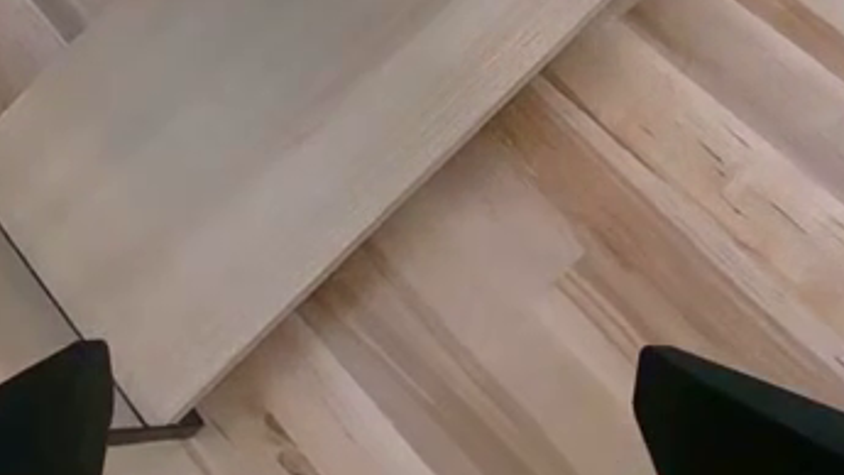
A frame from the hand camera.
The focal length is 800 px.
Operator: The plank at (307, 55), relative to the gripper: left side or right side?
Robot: left
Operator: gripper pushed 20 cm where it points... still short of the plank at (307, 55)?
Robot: yep
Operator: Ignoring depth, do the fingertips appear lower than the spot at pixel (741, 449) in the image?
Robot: nope
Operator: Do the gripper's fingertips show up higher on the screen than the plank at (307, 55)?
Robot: nope
